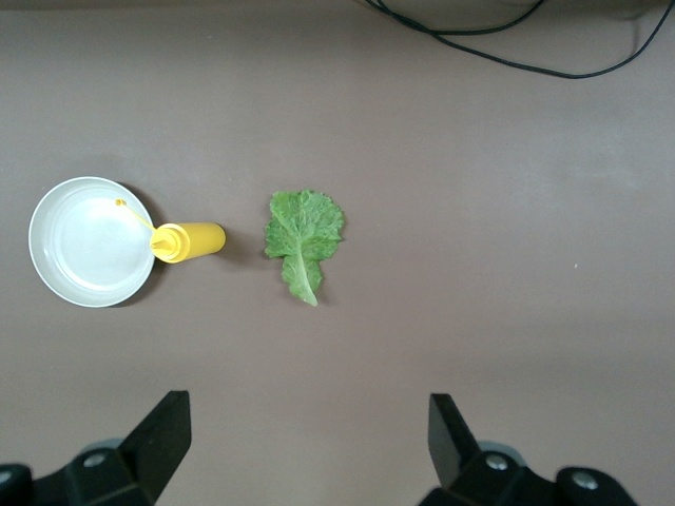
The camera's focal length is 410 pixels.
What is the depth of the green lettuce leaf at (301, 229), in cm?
61.1
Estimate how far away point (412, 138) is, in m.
0.597
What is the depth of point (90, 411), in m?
0.661
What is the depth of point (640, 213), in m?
0.588
